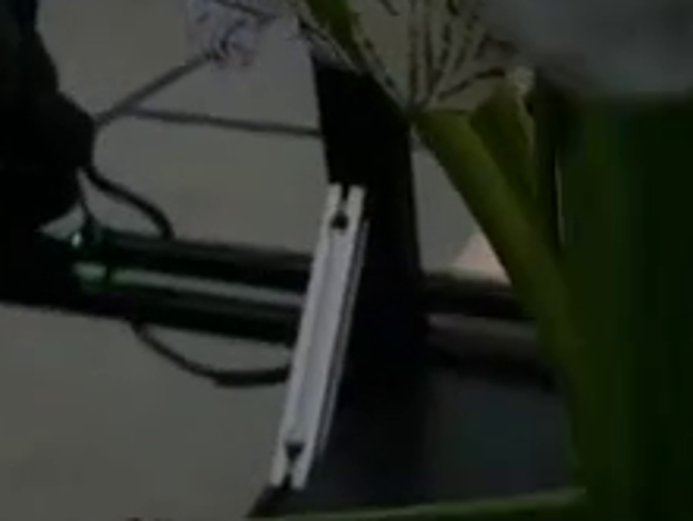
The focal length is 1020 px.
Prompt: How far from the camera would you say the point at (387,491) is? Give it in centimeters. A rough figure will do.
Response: approximately 48 centimeters

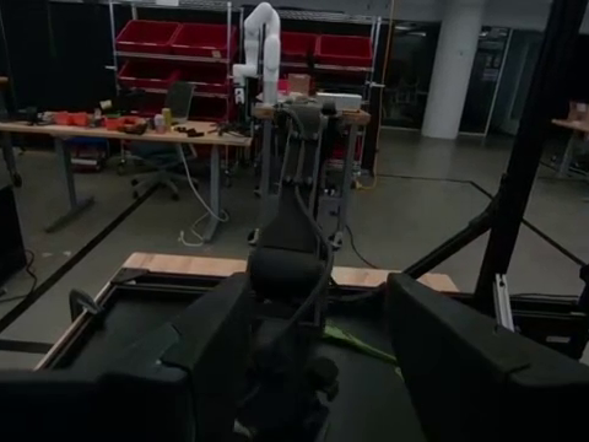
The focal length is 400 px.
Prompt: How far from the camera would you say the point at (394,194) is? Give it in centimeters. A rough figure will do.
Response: approximately 441 centimeters

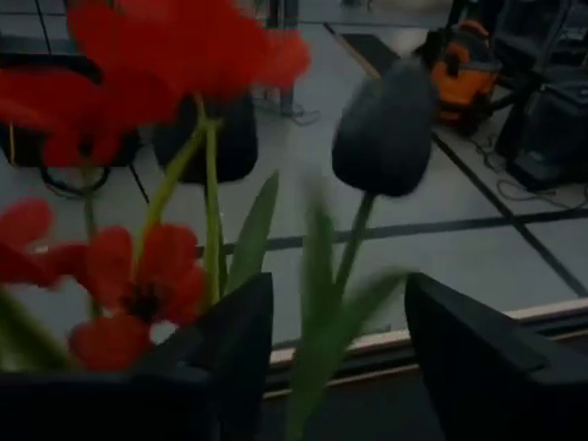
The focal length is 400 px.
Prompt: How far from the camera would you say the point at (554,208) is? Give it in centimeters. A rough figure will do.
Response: approximately 219 centimeters

